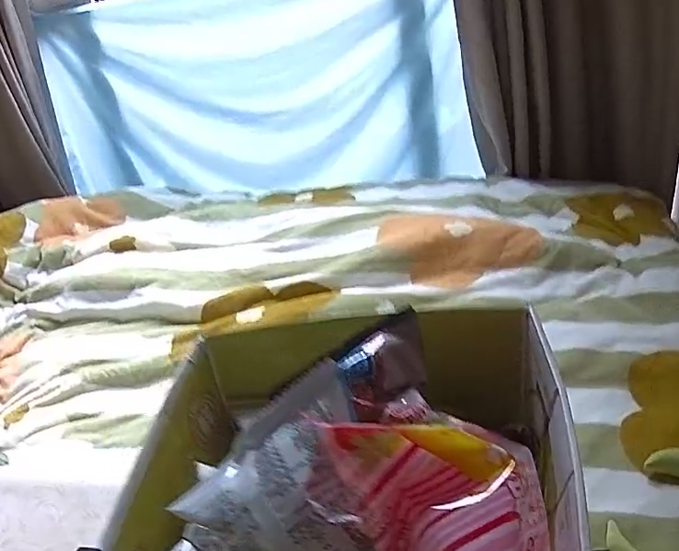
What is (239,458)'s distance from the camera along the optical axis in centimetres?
25.9

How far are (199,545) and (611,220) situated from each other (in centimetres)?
106.2

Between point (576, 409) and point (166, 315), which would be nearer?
point (576, 409)

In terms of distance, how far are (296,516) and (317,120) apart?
4.787ft

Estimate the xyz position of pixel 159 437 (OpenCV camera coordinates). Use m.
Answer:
(-0.118, 0.102, 0.343)

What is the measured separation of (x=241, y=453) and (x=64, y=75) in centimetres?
168.8

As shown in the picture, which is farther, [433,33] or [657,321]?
[433,33]

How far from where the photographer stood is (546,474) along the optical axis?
30.1 centimetres

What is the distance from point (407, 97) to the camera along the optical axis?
150.8 centimetres

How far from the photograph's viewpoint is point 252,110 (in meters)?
1.583

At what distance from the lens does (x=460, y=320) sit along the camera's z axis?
39.2 centimetres

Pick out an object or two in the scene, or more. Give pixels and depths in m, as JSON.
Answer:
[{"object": "open snack box", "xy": [560, 472], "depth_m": 0.273}]

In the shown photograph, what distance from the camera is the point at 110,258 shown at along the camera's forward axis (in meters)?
1.193

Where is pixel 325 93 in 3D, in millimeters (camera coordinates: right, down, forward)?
(-39, -516, 1533)

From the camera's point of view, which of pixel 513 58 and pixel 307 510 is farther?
pixel 513 58

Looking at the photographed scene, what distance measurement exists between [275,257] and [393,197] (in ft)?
1.115

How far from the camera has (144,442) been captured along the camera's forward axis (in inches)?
13.03

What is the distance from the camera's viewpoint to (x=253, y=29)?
57.45 inches
